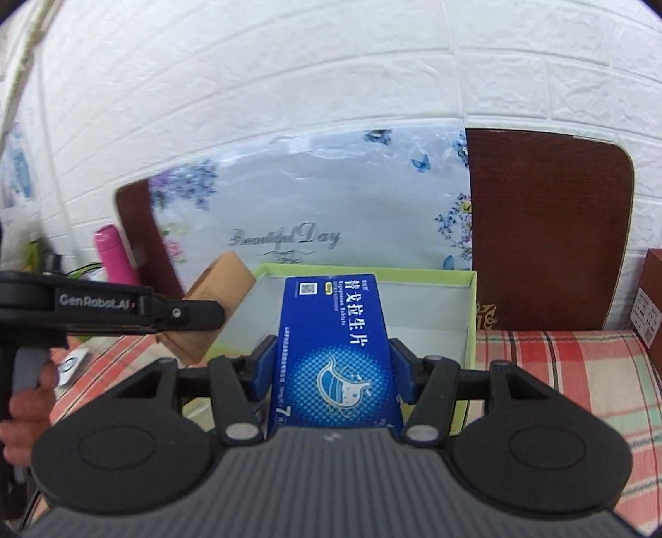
<question>Tell me the distance from the viewpoint to the spot at pixel (566, 94).
[A] 14.5 inches
[B] 8.6 inches</question>
<answer>B</answer>
<question>The spot at pixel (366, 393) — depth?
[A] 4.3 inches
[B] 2.4 inches</question>
<answer>A</answer>
<question>What's the depth to the spot at pixel (382, 344)?
[A] 5.0 inches
[B] 9.7 inches</question>
<answer>A</answer>
<question>Tell me if the spot at pixel (521, 51) is beyond 17 inches from the camera.
[A] Yes
[B] No</question>
<answer>B</answer>
<question>Which is closer to the camera if you compare the spot at pixel (268, 207) and the spot at pixel (316, 20)?
[A] the spot at pixel (268, 207)
[B] the spot at pixel (316, 20)</question>
<answer>B</answer>
<question>Could you estimate how far the spot at pixel (286, 146) is from the camera?
[A] 55.2 inches
[B] 13.6 inches
[C] 27.4 inches</question>
<answer>B</answer>
